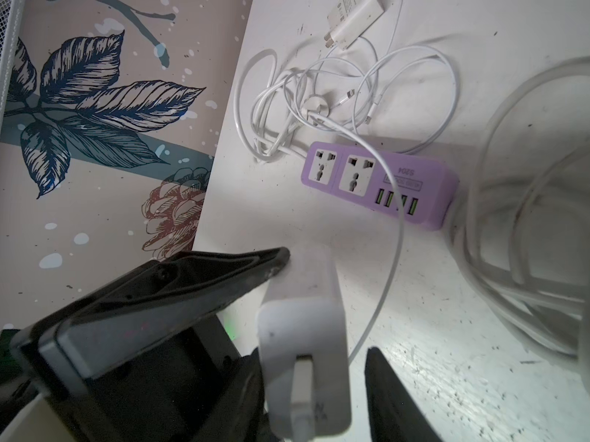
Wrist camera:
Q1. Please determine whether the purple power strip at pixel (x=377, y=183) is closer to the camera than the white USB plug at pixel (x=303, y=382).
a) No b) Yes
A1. a) No

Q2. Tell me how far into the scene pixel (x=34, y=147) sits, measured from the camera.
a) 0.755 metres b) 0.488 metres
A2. b) 0.488 metres

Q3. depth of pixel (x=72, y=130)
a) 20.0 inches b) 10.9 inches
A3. a) 20.0 inches

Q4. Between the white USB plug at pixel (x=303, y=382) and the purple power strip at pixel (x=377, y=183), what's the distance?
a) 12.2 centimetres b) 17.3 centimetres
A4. b) 17.3 centimetres

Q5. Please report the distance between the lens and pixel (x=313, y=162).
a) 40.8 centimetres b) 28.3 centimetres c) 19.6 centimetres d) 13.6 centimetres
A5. b) 28.3 centimetres

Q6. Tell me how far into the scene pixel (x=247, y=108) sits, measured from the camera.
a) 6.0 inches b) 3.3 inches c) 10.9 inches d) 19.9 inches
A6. d) 19.9 inches

